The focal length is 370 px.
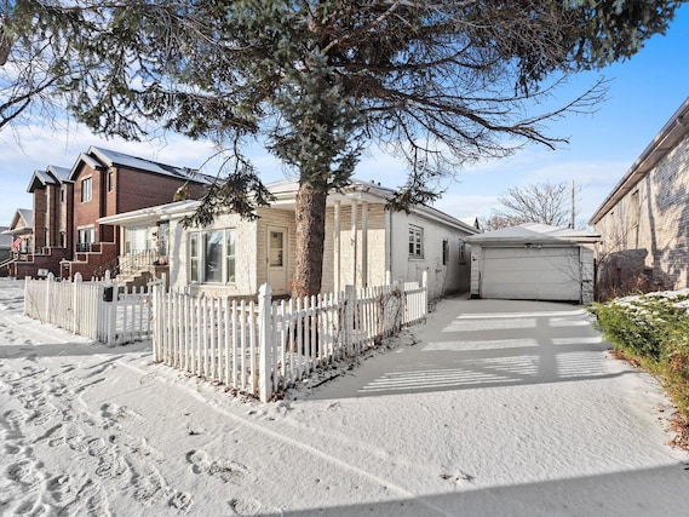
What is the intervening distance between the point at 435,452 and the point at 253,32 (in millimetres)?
5067

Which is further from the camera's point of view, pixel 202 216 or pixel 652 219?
pixel 652 219

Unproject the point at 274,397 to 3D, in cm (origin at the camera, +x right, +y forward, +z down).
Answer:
(-79, 410, 156)

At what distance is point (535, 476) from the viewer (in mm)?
2725

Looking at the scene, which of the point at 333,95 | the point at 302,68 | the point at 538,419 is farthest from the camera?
the point at 302,68

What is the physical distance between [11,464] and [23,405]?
1.52 metres

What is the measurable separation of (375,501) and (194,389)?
9.26 ft

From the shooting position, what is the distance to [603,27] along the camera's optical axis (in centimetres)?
437

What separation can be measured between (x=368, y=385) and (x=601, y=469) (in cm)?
243

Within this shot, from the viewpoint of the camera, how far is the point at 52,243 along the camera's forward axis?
2451 cm

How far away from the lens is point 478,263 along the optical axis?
14.4 metres

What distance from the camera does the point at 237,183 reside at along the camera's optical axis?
23.4 feet

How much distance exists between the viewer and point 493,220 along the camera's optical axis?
143 ft

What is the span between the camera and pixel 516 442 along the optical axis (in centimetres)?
322

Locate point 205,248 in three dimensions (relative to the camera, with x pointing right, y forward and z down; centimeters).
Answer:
(-491, 1287, -34)

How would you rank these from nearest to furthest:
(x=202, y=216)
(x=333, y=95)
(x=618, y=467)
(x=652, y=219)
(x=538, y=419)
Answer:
(x=618, y=467) → (x=538, y=419) → (x=333, y=95) → (x=202, y=216) → (x=652, y=219)

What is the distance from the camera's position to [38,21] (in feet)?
14.0

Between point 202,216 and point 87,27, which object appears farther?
point 202,216

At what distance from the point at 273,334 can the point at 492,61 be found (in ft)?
18.2

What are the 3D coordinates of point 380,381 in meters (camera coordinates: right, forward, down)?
(0.46, 4.74, 1.59)

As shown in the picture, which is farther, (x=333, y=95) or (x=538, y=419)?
(x=333, y=95)

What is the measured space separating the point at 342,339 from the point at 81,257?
18808mm

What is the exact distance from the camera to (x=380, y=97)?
255 inches
